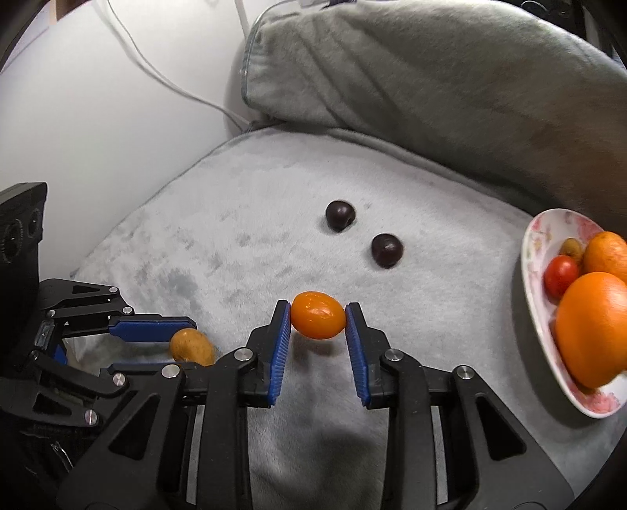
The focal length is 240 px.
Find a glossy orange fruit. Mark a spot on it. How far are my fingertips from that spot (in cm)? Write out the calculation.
Where the fingertips would meet: at (317, 314), depth ≈ 12.9 cm
Glossy orange fruit: at (318, 315), depth ≈ 11.0 cm
Forward = object depth - fingertip depth = 11.0 - 12.9 = -1.9 cm
Right of the fingertips ≈ 0.1 cm
Down from the fingertips ≈ -0.5 cm
Straight-line distance = sqrt(forward^2 + right^2 + down^2) = sqrt((-1.9)^2 + 0.1^2 + (-0.5)^2) = 2.0 cm
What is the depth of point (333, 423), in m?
0.10
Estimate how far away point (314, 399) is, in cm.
11.4
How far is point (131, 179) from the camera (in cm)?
28.2
